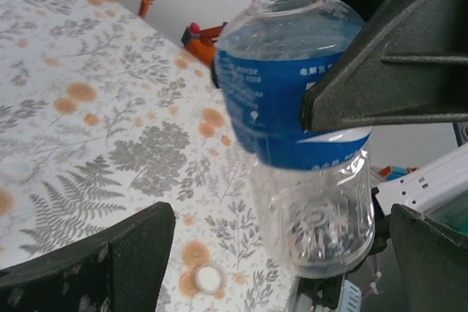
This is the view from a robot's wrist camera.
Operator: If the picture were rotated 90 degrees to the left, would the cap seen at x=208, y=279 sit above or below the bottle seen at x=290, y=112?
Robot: Below.
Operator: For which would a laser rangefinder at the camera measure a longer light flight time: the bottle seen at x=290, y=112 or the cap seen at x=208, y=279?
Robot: The cap.
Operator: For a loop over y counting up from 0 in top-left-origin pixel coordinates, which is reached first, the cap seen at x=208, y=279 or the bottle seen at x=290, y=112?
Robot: The bottle.
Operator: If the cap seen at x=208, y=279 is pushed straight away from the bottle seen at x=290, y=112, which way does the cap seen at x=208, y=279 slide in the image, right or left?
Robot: Left.
